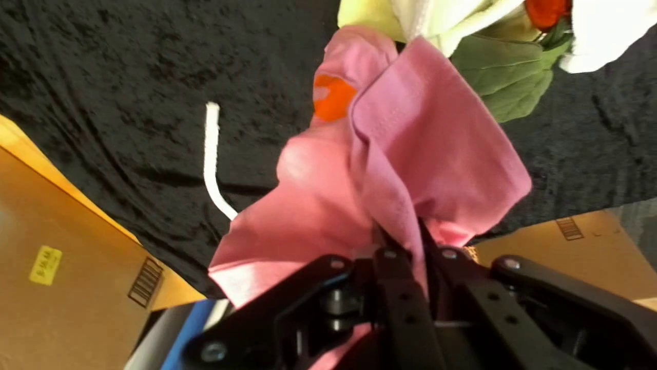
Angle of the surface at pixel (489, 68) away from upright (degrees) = 56
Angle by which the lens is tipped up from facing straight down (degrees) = 40
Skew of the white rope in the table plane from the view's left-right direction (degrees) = 89
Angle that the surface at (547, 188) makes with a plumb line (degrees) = 90
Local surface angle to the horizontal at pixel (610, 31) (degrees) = 18
